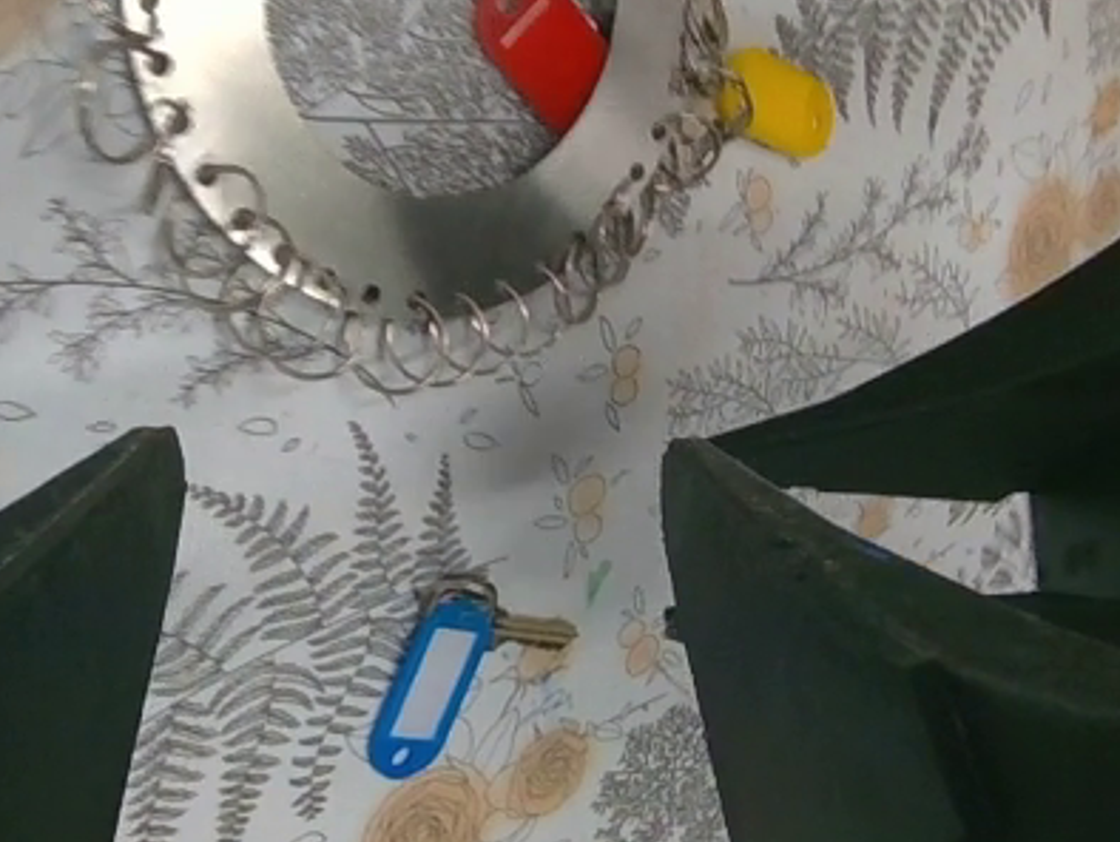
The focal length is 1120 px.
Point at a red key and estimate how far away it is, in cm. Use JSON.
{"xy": [535, 46], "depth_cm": 24.9}
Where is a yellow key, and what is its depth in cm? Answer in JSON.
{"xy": [777, 103], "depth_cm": 29.1}
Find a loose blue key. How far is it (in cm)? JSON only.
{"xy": [430, 681], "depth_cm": 27.6}
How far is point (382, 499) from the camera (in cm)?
25.9
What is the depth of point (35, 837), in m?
0.10
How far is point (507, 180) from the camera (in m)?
0.26
